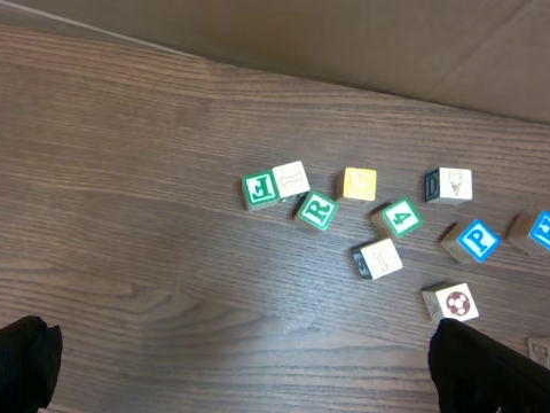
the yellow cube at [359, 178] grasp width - 34 millimetres.
